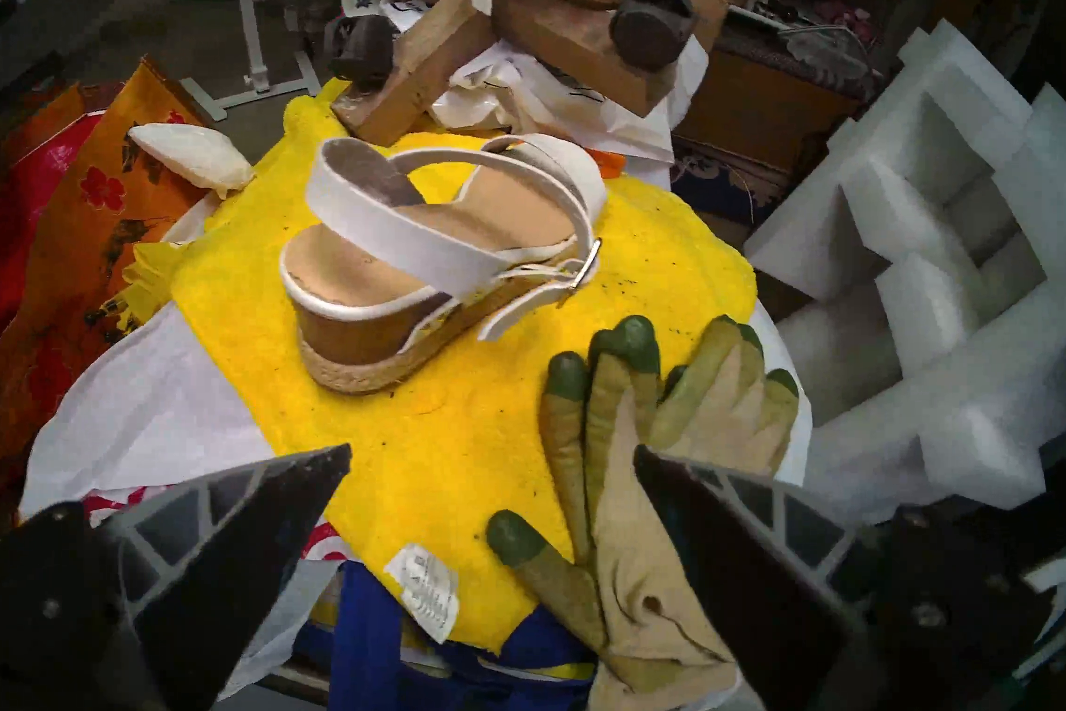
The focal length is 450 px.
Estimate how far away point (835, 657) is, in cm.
4.8
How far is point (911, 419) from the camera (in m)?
0.547
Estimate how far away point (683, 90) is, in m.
0.539
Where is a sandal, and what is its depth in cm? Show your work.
Pixel: (389, 319)
Edges: (279, 266), (597, 261)
Apparent span = √((597 − 279)² + (266 − 261)²) = 318 px
Physical span ≈ 12.0 cm
Depth = focal length × physical span ÷ apparent span = 450 × 12.0 ÷ 318 = 17.0 cm
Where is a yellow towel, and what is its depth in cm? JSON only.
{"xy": [447, 445], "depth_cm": 22.3}
